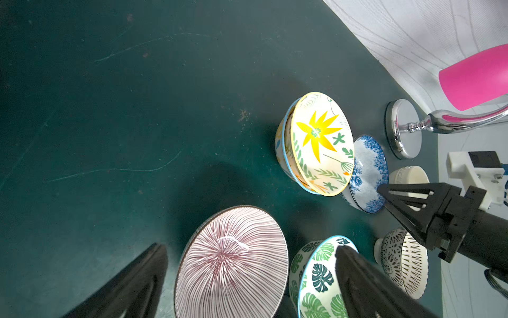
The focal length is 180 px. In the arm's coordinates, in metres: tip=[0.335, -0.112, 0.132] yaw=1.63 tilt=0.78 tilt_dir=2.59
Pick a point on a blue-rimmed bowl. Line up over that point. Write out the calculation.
Blue-rimmed bowl: at (369, 176)
Going straight down, the gripper lands at: (197, 217)
Gap right in the picture ≈ 0.287 m
Gap up in the picture ≈ 0.046 m
Picture right, in the arm's axes = (cos(yaw), sin(yaw)) = (cos(1.63), sin(1.63)) = (-0.059, 0.998)
Picture up, in the arm's axes = (-sin(yaw), cos(yaw)) = (-0.998, -0.059)
Move = gap right × picture right + gap up × picture up = 0.287 × (-0.059, 0.998) + 0.046 × (-0.998, -0.059) = (-0.063, 0.284) m
Target = tip + move = (0.335, -0.112) + (-0.063, 0.284) = (0.272, 0.172) m
Distance to move = √((-0.063)² + 0.284²) = 0.291 m
Lined up to begin with (within 0.02 m)? 0.291 ≥ 0.02, so no
